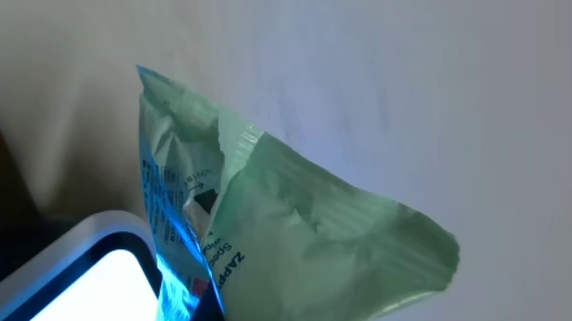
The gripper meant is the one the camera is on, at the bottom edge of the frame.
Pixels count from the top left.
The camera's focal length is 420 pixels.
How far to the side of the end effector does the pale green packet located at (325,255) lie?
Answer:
13 millimeters to the right.
